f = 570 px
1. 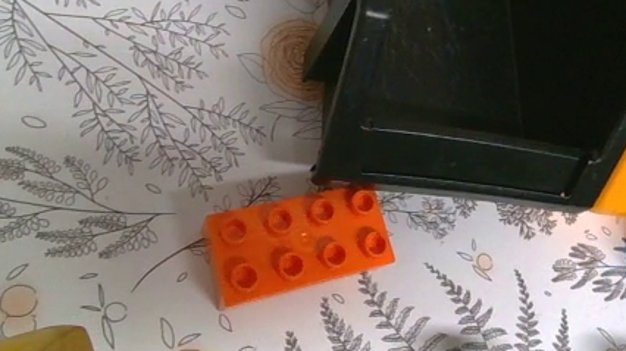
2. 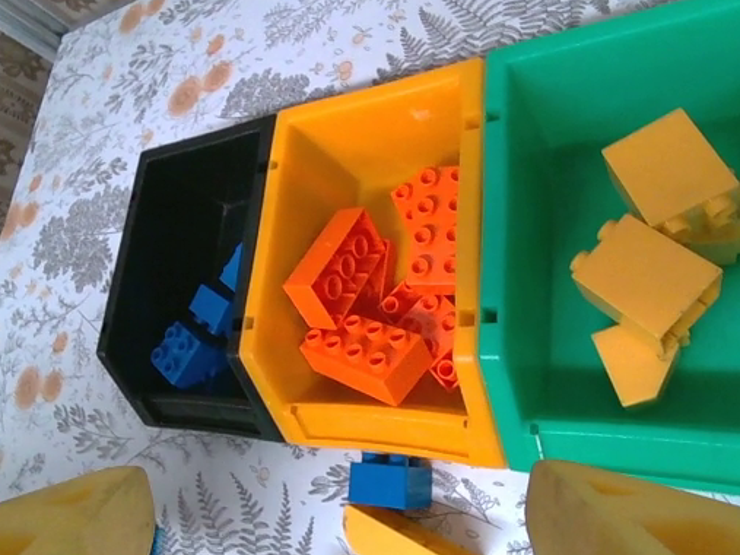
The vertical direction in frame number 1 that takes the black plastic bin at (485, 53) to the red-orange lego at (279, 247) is down.
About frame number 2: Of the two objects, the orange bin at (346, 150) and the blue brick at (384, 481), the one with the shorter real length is the blue brick.
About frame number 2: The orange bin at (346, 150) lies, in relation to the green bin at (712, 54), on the left side of it in the image.
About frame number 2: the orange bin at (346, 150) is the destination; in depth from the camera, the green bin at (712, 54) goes farther
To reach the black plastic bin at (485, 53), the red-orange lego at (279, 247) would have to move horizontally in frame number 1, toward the right.
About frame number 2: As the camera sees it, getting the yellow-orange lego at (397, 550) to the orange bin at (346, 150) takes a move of 22 millimetres to the left, 198 millimetres up and 71 millimetres forward.
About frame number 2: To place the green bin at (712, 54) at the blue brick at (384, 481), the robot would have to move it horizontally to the left in the image.
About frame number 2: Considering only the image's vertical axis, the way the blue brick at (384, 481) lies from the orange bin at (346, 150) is down.
